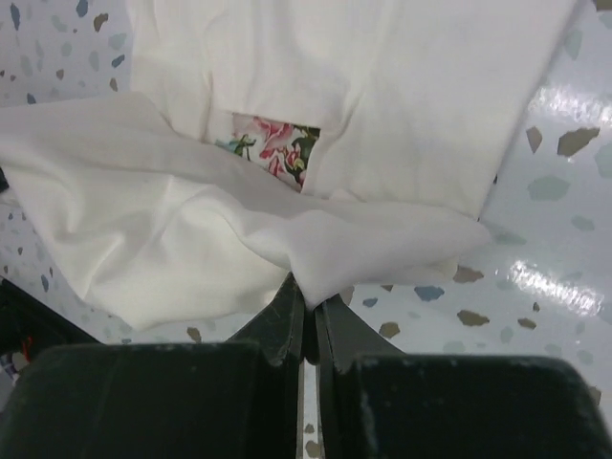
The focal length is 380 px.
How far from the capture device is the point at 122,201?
0.187 meters

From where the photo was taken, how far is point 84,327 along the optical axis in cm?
42.2

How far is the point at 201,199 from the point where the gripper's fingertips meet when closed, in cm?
6.0

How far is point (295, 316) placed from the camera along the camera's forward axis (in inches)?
3.81

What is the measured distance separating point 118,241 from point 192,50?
17.2cm

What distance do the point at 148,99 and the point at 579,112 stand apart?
292mm

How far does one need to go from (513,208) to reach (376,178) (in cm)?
8.4

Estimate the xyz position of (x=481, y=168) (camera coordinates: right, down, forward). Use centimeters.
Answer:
(9.8, -3.9, 21.9)

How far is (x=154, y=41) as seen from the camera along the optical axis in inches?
11.32

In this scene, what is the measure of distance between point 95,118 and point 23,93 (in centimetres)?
20.1

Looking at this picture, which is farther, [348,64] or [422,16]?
[348,64]

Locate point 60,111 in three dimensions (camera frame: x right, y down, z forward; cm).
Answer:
(-15.4, -7.6, 22.7)

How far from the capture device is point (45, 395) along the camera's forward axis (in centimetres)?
3.1

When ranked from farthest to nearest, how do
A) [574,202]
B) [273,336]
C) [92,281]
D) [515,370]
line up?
[574,202] > [92,281] > [273,336] > [515,370]

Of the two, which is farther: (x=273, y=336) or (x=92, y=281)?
(x=92, y=281)

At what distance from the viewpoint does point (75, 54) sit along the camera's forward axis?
0.323 metres

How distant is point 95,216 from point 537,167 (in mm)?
235

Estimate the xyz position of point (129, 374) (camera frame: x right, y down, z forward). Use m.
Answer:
(-0.016, 0.012, 0.032)

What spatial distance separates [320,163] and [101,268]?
148mm

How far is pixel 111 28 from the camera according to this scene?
0.300 metres

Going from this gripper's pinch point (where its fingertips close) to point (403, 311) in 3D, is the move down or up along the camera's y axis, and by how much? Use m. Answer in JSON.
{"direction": "down", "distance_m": 0.035}

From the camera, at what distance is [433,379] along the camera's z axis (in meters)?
0.032

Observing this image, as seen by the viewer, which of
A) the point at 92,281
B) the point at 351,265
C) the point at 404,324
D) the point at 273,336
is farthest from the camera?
the point at 404,324

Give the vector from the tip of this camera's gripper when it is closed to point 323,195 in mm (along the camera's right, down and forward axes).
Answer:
(8, -46, 114)

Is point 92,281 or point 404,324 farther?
point 404,324

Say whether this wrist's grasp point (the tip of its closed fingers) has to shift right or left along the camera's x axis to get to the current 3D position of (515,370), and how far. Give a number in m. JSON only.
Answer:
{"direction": "right", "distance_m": 0.019}

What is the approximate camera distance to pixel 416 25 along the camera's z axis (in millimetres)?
213
